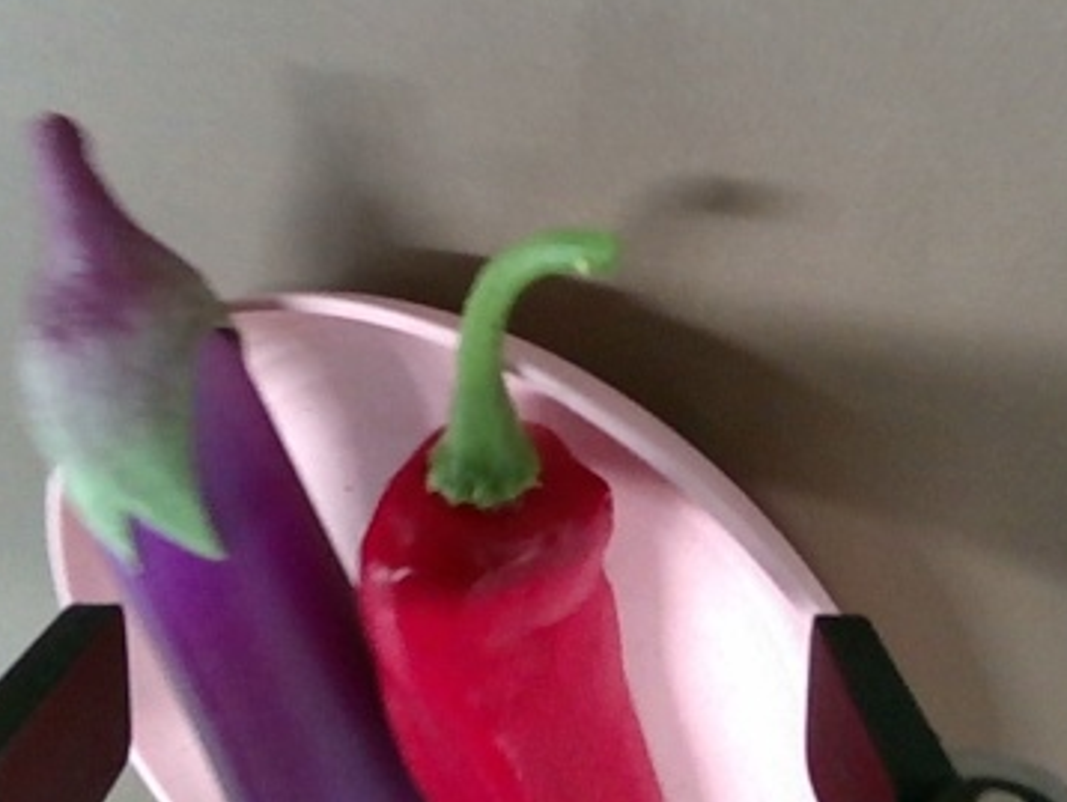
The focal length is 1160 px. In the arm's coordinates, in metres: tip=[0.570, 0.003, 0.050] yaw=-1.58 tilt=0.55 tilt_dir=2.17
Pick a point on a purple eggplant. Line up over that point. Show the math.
Purple eggplant: at (153, 427)
Spot straight below the gripper: (515, 623)
Error right in the image ≈ -0.054 m
Error up in the image ≈ 0.029 m
Image right, in the arm's axes = (cos(yaw), sin(yaw)) = (cos(-1.58), sin(-1.58)) = (-0.009, -1.000)
Image up, in the arm's axes = (-sin(yaw), cos(yaw)) = (1.000, -0.009)
Move = error right × image right + error up × image up = -0.054 × (-0.009, -1.000) + 0.029 × (1.000, -0.009) = (0.029, 0.054) m
Goal = tip + move = (0.570, 0.003) + (0.029, 0.054) = (0.599, 0.057) m
Distance to move = √(0.029² + 0.054²) = 0.061 m
Lined up before moving (within 0.02 m)? 0.061 ≥ 0.02, so no
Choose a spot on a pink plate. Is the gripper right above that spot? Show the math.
Pink plate: at (716, 591)
Spot straight below the gripper: (515, 623)
Error right in the image ≈ 0.019 m
Error up in the image ≈ -0.016 m (as if seen from straight overhead; perspective puts the point's pixel above the landing spot)
Image right, in the arm's axes = (cos(yaw), sin(yaw)) = (cos(-1.58), sin(-1.58)) = (-0.009, -1.000)
Image up, in the arm's axes = (-sin(yaw), cos(yaw)) = (1.000, -0.009)
Move = error right × image right + error up × image up = 0.019 × (-0.009, -1.000) + (-0.016) × (1.000, -0.009) = (-0.016, -0.019) m
Goal = tip + move = (0.570, 0.003) + (-0.016, -0.019) = (0.554, -0.016) m
Distance to move = √((-0.016)² + (-0.019)²) = 0.025 m
Lined up (within 0.02 m)? 0.025 ≥ 0.02, so no
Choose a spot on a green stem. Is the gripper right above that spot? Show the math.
Green stem: at (484, 463)
Spot straight below the gripper: (515, 623)
Error right in the image ≈ -0.007 m
Error up in the image ≈ 0.024 m
Image right, in the arm's axes = (cos(yaw), sin(yaw)) = (cos(-1.58), sin(-1.58)) = (-0.009, -1.000)
Image up, in the arm's axes = (-sin(yaw), cos(yaw)) = (1.000, -0.009)
Move = error right × image right + error up × image up = -0.007 × (-0.009, -1.000) + 0.024 × (1.000, -0.009) = (0.024, 0.007) m
Goal = tip + move = (0.570, 0.003) + (0.024, 0.007) = (0.594, 0.010) m
Distance to move = √(0.024² + 0.007²) = 0.025 m
Lined up (within 0.02 m)? 0.025 ≥ 0.02, so no
